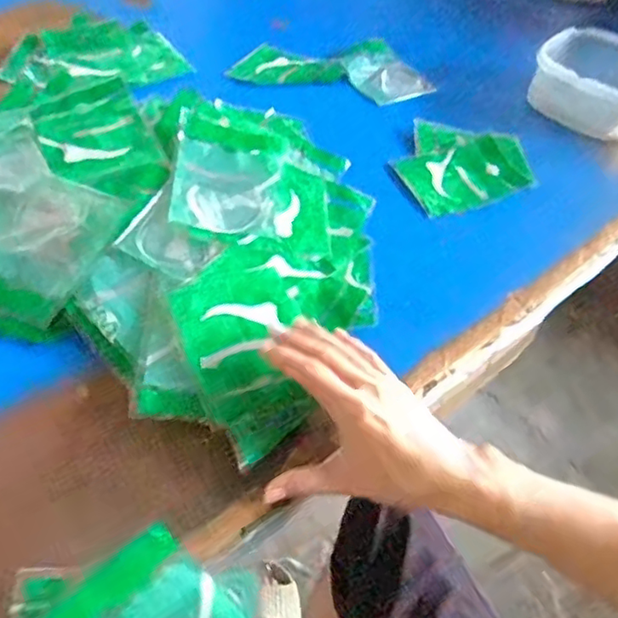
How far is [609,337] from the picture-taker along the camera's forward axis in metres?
1.395

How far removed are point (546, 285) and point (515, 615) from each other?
2.459 feet

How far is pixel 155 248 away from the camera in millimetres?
530

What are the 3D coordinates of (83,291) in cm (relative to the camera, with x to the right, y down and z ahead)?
(-18.8, -1.5, 50.1)

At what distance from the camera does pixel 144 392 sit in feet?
1.506

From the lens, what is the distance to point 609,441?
1.298 m

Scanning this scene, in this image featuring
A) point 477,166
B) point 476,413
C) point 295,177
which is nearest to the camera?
point 295,177

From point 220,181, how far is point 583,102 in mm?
528

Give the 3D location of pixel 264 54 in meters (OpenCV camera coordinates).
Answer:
(-0.063, -0.359, 0.846)

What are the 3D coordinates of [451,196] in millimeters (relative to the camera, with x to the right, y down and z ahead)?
(159, -126, 671)

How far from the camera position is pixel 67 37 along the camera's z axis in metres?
0.784

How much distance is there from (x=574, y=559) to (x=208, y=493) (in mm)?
247

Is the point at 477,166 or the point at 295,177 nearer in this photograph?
the point at 295,177

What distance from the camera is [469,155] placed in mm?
727

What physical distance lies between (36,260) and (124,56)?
0.381 meters

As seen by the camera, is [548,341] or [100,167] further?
[548,341]

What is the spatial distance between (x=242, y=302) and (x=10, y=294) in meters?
0.192

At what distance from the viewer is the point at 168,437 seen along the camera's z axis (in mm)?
444

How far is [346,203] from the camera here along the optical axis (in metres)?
0.612

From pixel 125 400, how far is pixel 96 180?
220 millimetres

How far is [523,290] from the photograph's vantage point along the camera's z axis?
59.2 centimetres

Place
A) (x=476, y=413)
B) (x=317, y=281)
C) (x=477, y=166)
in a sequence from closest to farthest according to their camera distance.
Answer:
1. (x=317, y=281)
2. (x=477, y=166)
3. (x=476, y=413)

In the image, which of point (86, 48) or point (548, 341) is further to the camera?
point (548, 341)
